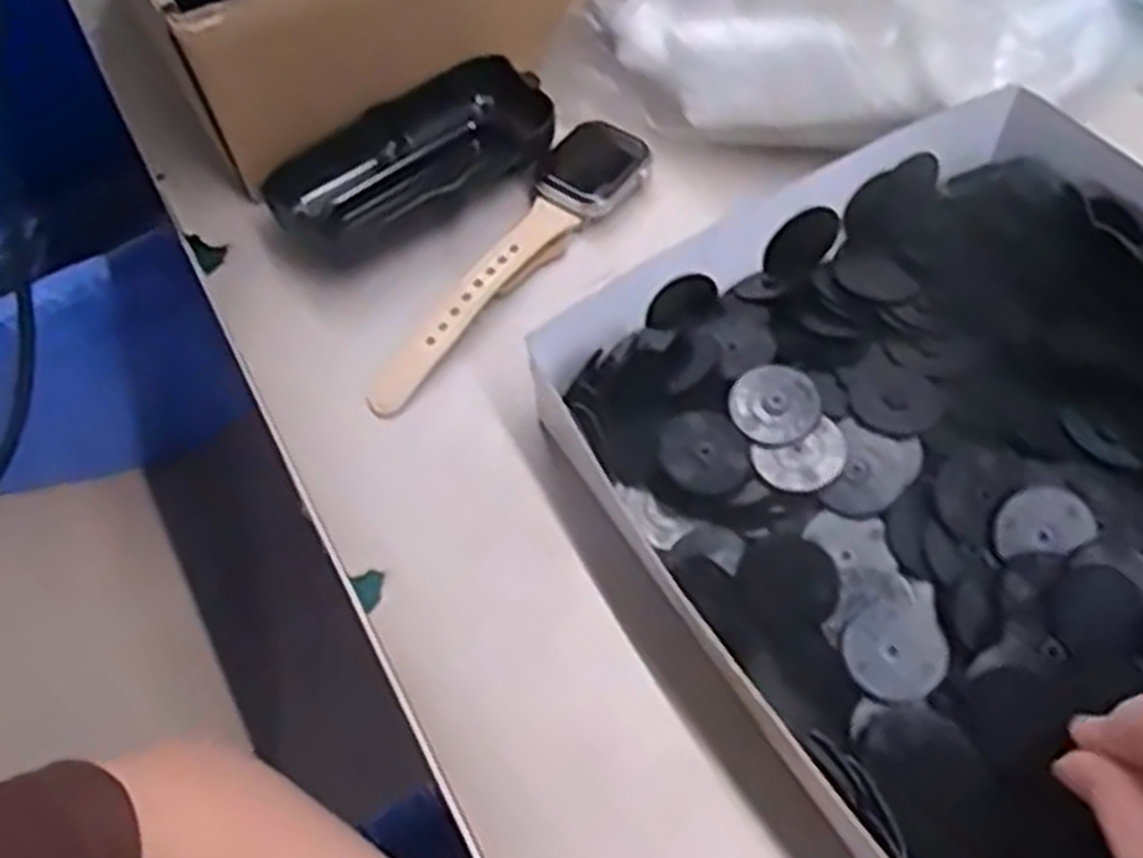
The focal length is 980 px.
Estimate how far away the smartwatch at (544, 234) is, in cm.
36.2
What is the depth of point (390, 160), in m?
0.366
